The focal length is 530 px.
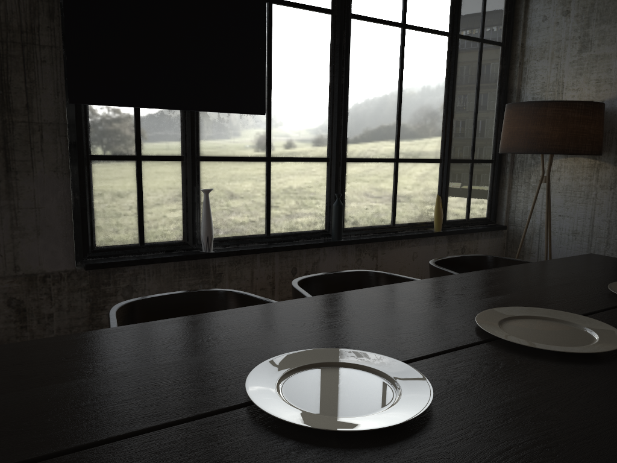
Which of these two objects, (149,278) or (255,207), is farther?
(255,207)

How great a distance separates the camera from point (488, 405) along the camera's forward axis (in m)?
1.45

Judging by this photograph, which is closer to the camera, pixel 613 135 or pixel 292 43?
pixel 292 43

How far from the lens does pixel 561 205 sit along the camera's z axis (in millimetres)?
4638

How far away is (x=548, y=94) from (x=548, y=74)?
0.17m

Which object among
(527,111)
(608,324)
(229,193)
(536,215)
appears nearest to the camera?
(608,324)

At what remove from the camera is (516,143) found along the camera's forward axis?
4.08 meters

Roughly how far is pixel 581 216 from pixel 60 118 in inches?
158

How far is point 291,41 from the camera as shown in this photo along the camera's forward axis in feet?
12.0

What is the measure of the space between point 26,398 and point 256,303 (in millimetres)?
1191

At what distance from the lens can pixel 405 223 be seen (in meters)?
4.53

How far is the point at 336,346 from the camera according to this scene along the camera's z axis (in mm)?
1863

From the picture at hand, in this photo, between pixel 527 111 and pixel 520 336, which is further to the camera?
pixel 527 111

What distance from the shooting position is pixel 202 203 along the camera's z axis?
3511 mm

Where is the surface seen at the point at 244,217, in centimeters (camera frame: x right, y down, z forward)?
(-44, -21, 370)

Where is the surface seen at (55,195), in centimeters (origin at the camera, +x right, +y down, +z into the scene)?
(-139, -29, 293)

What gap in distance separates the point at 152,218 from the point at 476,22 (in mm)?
3243

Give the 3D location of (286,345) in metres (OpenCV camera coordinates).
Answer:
(-0.08, 0.34, 1.86)

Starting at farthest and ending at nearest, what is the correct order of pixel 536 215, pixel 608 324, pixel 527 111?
pixel 536 215
pixel 527 111
pixel 608 324

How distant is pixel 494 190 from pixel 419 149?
3.44 ft

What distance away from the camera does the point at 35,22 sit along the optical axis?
2745 millimetres

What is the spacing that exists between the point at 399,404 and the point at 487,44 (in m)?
4.18

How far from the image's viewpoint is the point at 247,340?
74.6 inches
